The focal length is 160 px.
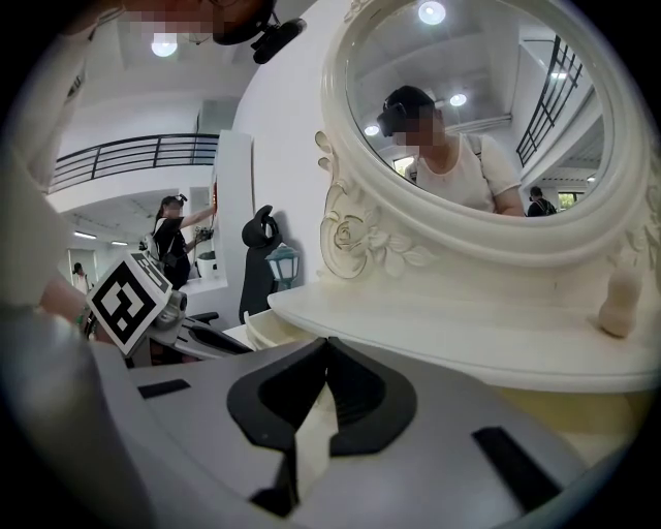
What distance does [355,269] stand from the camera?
273 mm

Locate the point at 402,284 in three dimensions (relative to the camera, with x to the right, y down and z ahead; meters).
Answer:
(0.103, 0.034, 0.216)

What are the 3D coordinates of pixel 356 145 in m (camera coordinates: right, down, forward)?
(0.041, -0.188, 0.218)

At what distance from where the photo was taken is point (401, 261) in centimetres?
21.4

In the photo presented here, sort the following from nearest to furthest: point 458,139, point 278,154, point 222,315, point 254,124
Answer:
point 458,139 < point 278,154 < point 222,315 < point 254,124

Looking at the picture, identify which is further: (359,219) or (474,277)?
(359,219)

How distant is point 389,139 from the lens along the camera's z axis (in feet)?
0.687

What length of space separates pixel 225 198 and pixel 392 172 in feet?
3.583

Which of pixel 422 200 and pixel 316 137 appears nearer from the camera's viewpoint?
pixel 422 200

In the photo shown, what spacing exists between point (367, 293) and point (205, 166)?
373.0 cm

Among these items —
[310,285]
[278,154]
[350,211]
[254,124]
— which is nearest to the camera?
[350,211]

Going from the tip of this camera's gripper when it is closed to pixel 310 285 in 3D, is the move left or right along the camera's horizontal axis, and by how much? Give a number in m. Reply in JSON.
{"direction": "left", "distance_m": 0.040}

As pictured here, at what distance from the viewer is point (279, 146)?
65.4 cm

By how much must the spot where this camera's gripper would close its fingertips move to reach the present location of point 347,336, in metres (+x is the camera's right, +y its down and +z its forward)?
(0.022, 0.017, 0.030)

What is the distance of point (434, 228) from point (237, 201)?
3.772ft

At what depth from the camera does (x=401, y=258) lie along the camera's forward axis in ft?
0.702

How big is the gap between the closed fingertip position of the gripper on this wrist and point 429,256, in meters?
0.166

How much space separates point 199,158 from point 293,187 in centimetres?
355.6

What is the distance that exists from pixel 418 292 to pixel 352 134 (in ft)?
0.893

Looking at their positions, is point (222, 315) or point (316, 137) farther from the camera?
point (222, 315)

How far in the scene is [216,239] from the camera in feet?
4.353

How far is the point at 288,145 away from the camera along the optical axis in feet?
1.923

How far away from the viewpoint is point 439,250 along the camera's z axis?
0.566ft

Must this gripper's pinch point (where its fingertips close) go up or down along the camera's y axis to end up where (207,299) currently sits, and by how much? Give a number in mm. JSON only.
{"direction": "down", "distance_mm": 184}

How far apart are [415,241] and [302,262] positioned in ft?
1.515

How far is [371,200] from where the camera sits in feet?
0.764

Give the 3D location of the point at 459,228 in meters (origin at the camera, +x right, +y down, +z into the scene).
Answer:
(0.140, -0.036, 0.142)
